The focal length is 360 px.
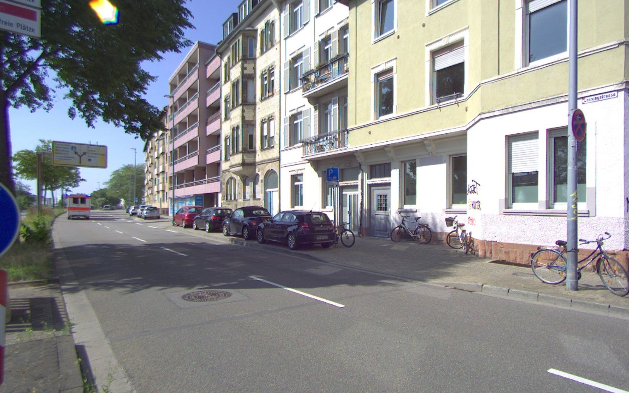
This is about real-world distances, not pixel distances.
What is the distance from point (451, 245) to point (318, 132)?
10454 mm

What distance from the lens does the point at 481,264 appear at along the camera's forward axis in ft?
30.8

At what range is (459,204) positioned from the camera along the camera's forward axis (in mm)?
13610

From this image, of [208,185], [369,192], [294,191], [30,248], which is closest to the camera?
[30,248]

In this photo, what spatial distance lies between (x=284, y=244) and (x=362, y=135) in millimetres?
6020

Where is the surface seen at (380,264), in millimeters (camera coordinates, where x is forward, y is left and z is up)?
(10181, -1861, -1851)

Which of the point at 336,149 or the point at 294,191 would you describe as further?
the point at 294,191

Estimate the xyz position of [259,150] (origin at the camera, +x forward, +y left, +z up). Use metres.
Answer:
(26.26, 4.00, 3.21)

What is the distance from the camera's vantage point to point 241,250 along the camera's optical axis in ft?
42.1

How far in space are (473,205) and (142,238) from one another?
1423 cm

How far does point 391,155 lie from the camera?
627 inches

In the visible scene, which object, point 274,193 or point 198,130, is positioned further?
point 198,130

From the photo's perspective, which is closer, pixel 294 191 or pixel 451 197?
pixel 451 197

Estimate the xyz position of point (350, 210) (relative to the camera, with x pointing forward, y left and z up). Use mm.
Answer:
(18645, -1854, -681)

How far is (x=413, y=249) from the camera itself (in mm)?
11965

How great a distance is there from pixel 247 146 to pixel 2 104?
52.6ft

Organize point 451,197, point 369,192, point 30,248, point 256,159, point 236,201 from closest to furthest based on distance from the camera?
point 30,248 → point 451,197 → point 369,192 → point 256,159 → point 236,201

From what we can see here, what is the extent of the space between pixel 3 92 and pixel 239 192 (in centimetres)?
1767

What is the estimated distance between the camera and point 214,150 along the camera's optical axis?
112 feet

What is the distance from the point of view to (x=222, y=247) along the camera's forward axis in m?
13.8

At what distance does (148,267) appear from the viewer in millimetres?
9058

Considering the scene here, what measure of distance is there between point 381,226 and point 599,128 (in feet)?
31.5

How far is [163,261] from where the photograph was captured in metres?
10.1
